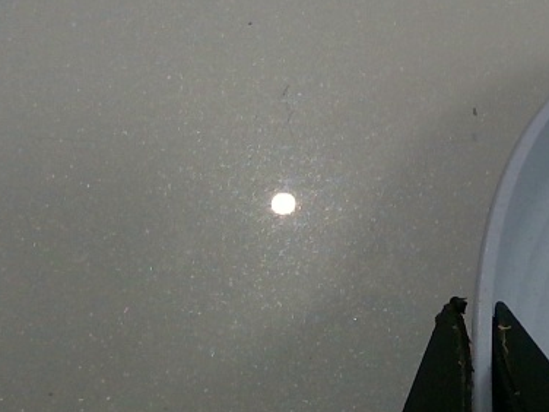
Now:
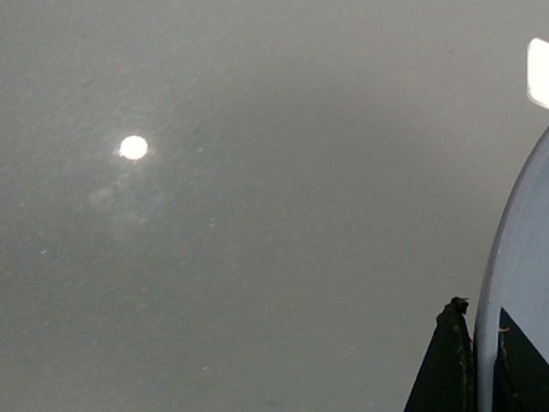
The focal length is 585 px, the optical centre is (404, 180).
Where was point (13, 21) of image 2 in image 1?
[163, 14]
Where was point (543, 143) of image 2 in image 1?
moved
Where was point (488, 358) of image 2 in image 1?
on the gripper
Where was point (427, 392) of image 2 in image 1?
on the gripper
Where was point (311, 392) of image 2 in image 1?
out of view
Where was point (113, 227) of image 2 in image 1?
hidden
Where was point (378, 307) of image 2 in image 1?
out of view
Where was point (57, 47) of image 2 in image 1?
[239, 31]
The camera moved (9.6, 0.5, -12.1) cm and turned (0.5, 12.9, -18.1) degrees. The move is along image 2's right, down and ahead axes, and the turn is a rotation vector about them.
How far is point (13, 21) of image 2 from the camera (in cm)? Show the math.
Same point in image 1: (163, 14)
Lens distortion: small
Corrected for the turn = (163, 14) rotated by (-0.5, -12.9, 18.1) degrees = (68, -96)
Shift in y = -96 - 21 = -117 px
Pixels from centre = -96 - 180 = -276 px
Depth = (focal length * move down - pixels from centre * move ahead) / shift = (585 * 0.5 - (-276) * (-12.1)) / (-117) = (292.5 - 3339.6) / (-117) = -3047.1 / (-117) = 26.0 cm
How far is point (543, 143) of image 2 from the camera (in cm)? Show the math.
Same point in image 1: it moved, so can't triangulate
Estimated depth ≈ 10.8 cm
